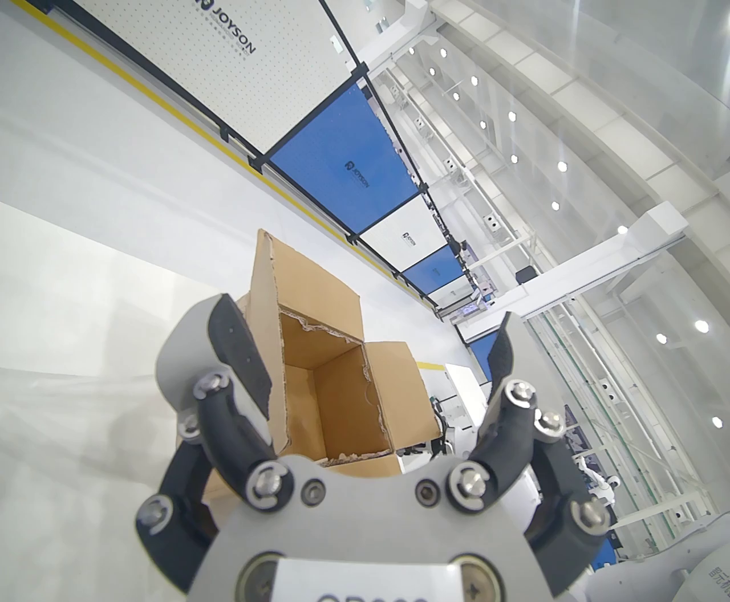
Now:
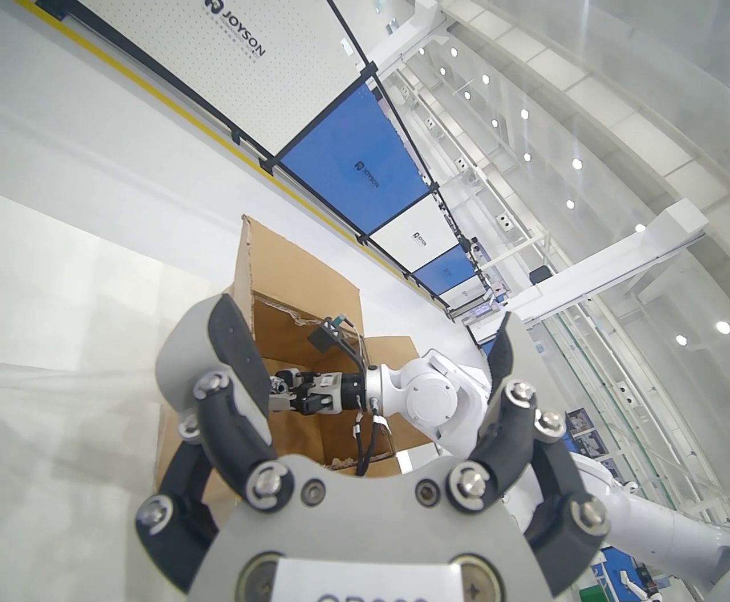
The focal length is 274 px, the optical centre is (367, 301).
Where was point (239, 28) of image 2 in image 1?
[229, 25]
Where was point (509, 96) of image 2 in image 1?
[497, 98]
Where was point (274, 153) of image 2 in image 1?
[263, 151]
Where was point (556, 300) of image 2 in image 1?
[541, 299]
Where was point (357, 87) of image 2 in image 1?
[348, 87]
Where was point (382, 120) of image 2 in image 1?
[372, 119]
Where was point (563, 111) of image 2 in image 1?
[549, 114]
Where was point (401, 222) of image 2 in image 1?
[390, 222]
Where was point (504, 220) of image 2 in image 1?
[491, 220]
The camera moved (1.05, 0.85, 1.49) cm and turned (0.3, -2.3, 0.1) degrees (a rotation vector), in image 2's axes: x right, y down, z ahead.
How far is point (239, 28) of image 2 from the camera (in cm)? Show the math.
Match in image 1: (229, 25)
Lens distortion: too large to triangulate
Estimated depth ≈ 147.5 cm
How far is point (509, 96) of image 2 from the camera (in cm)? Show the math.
Match in image 1: (497, 98)
Lens distortion: too large to triangulate
Estimated depth ≈ 592.8 cm
